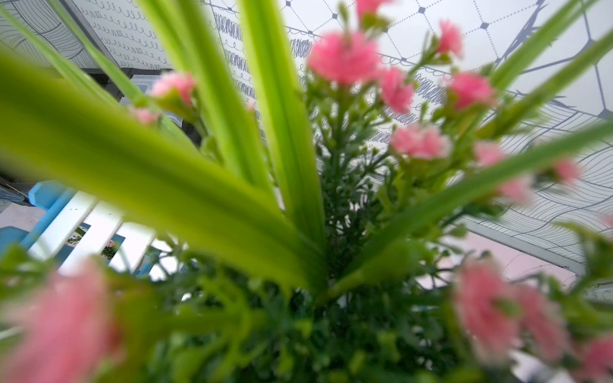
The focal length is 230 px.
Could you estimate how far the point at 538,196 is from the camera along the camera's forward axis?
15.24 inches

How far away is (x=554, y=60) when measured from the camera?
0.822 feet

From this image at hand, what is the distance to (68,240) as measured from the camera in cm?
18.0

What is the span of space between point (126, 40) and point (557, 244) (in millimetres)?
993

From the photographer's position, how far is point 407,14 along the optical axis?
0.907 ft

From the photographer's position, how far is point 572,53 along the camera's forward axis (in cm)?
24.0

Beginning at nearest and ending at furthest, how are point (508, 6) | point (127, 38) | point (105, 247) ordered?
point (105, 247), point (508, 6), point (127, 38)

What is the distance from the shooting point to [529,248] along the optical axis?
46.8cm

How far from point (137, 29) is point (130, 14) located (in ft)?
0.09

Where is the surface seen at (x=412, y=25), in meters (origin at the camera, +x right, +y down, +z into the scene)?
(0.129, -0.188, 0.283)

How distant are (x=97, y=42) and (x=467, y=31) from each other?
792mm

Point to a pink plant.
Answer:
(340, 169)

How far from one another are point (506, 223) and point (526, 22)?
366mm

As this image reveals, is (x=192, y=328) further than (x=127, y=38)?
No

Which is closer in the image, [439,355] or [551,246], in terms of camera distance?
[439,355]

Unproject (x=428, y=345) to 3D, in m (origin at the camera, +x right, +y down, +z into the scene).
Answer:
(0.035, 0.041, 0.066)

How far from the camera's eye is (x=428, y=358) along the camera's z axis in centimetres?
6.3

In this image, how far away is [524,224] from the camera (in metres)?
0.45
